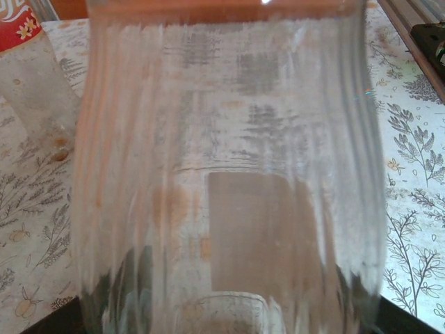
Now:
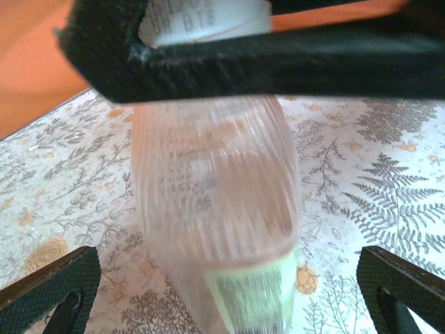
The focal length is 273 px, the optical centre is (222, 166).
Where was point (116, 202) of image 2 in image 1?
out of view
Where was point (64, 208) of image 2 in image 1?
out of view
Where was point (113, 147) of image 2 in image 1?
out of view
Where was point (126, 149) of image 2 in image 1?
out of view
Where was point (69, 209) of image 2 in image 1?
out of view
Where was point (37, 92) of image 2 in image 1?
out of view
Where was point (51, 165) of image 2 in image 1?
out of view
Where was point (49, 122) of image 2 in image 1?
out of view
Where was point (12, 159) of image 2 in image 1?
out of view
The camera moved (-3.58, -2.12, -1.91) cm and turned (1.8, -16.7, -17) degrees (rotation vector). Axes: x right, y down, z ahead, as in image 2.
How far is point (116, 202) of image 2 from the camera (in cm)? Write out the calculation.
In image 1: out of view, so can't triangulate
Depth ≈ 30.3 cm
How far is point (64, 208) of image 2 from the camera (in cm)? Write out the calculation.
In image 1: out of view, so can't triangulate
Depth ≈ 30.5 cm
